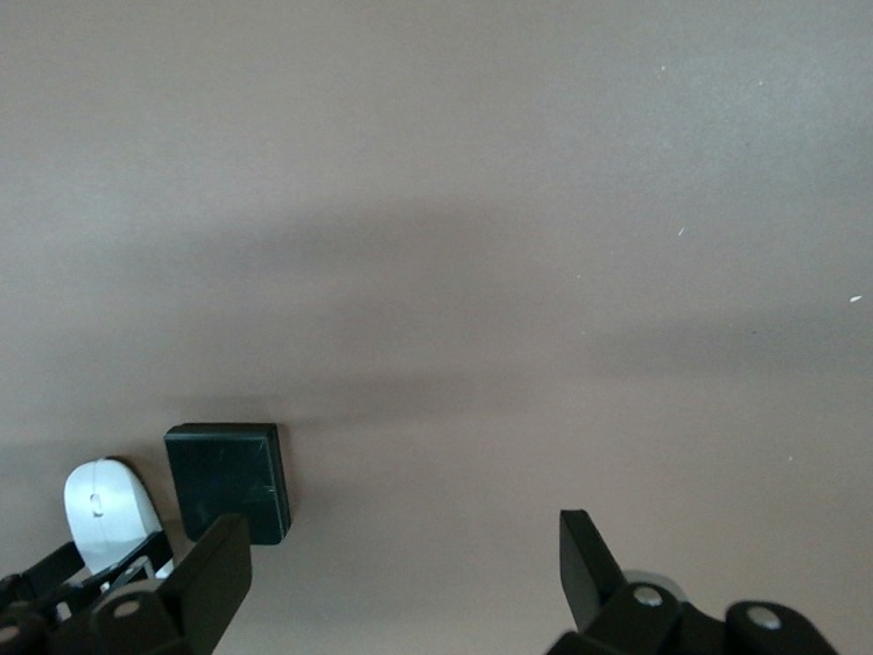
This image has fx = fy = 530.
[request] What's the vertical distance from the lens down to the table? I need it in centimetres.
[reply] About 29.7 cm.
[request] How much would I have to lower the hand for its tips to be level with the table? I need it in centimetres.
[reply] About 15.8 cm.
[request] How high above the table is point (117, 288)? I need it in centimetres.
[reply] About 0.0 cm.
